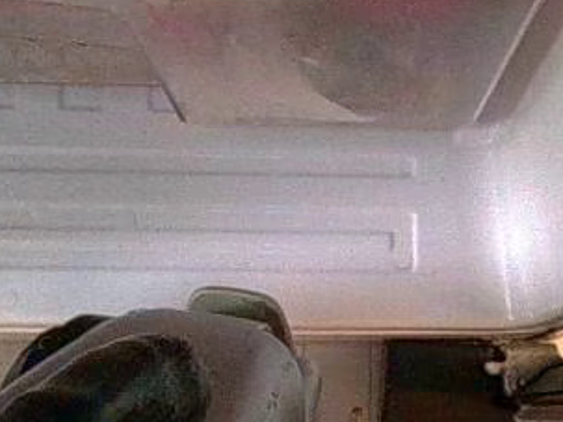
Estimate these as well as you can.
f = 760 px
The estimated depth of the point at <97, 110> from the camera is 438 mm.
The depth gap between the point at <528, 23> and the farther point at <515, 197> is 73 mm.
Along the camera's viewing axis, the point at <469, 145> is 413 mm out.
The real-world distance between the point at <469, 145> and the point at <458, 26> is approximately 101 mm.
